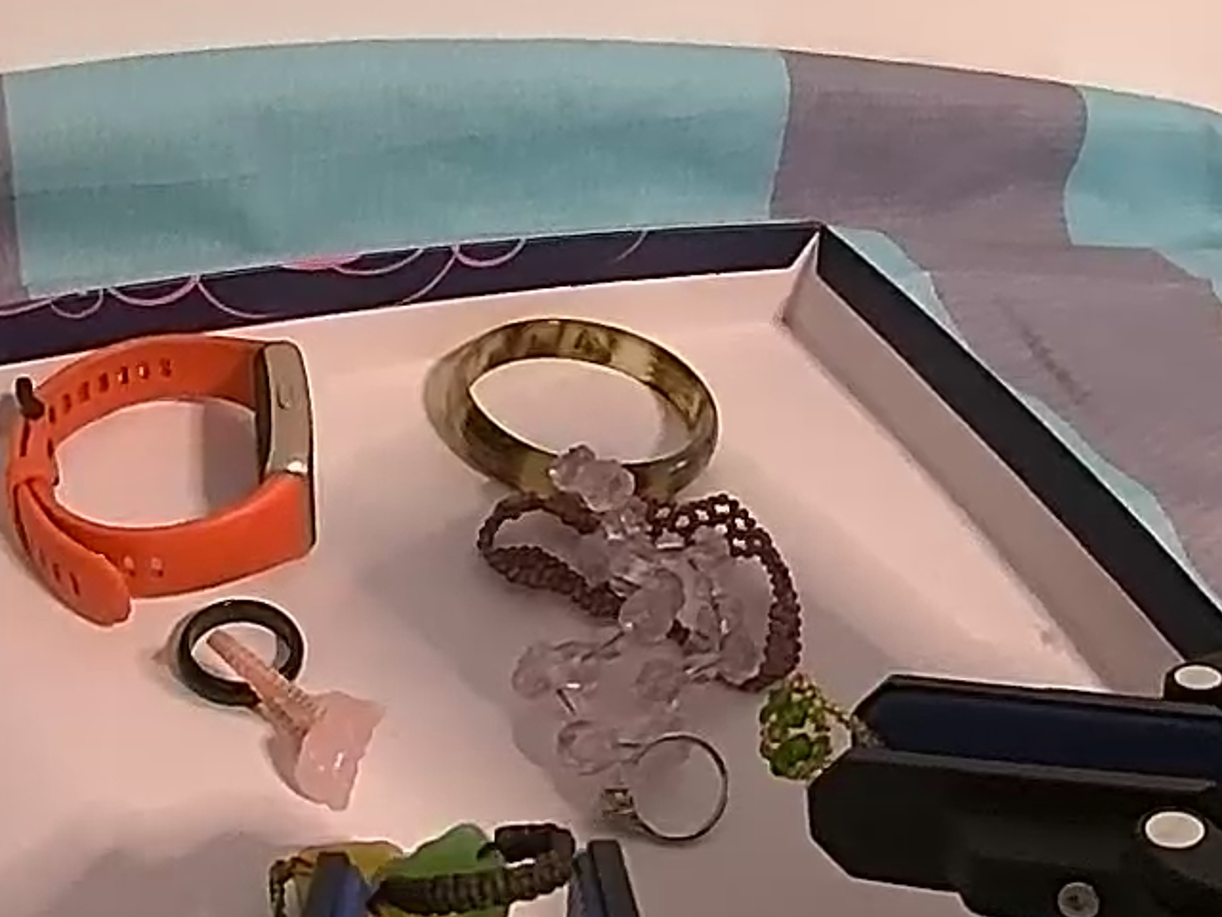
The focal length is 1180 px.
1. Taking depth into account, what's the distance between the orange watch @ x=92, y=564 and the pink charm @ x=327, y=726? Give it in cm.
roughly 5.0 cm
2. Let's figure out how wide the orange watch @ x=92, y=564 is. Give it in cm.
roughly 5.8 cm
